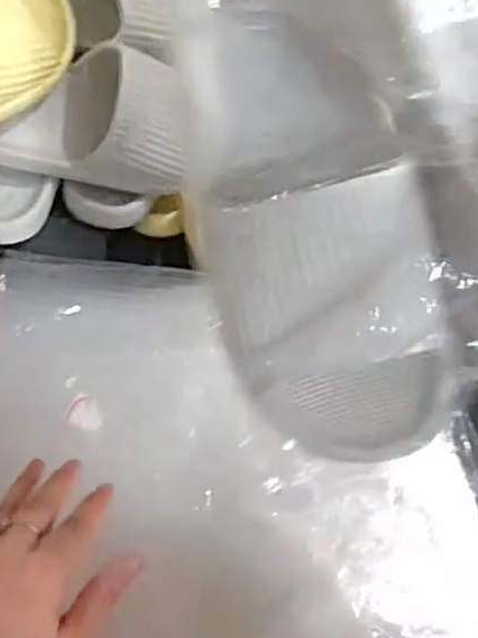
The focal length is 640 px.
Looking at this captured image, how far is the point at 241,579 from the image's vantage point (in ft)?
1.375

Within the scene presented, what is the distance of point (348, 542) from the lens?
0.438 m

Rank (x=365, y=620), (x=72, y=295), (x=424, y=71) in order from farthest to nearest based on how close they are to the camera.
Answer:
(x=72, y=295) → (x=365, y=620) → (x=424, y=71)

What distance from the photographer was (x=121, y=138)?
580mm

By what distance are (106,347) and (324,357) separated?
10.22 inches

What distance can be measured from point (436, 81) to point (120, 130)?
0.361 metres

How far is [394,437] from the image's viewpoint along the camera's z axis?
319 mm

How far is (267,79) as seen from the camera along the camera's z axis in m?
0.332

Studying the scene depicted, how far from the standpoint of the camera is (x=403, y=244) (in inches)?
11.01

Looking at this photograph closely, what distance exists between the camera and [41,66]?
1.846ft

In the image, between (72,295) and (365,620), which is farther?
(72,295)

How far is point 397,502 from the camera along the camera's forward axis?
46.5cm

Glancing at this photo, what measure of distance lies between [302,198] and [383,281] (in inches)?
2.02

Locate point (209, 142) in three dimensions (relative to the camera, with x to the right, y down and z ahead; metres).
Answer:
(-0.014, -0.086, 0.345)

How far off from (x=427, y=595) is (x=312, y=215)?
296 millimetres

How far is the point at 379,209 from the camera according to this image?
0.275 metres

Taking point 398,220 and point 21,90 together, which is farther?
point 21,90

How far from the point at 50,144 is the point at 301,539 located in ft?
1.314

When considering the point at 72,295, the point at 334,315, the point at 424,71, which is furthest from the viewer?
the point at 72,295

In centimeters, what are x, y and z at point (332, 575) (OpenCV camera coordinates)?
(6.5, 17.7, 41.9)

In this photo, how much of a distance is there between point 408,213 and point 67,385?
32.1 cm

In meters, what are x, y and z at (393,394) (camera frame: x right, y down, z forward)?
(0.077, 0.038, 0.315)

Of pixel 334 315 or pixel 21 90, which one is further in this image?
pixel 21 90
